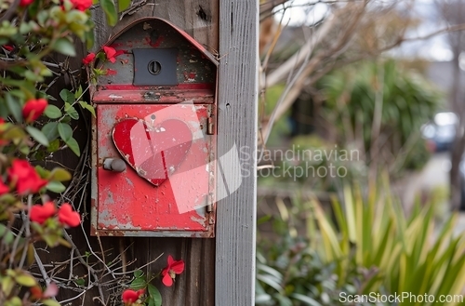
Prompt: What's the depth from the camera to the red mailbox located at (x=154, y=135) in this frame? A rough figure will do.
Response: 139 centimetres.

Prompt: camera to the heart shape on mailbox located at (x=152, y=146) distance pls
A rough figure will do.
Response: 139 centimetres.

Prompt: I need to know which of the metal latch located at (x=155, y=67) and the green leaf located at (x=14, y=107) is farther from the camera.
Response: The metal latch.

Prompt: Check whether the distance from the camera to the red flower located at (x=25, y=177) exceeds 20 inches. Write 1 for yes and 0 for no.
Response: 1

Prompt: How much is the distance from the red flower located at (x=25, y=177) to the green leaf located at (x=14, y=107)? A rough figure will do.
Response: 11 centimetres.

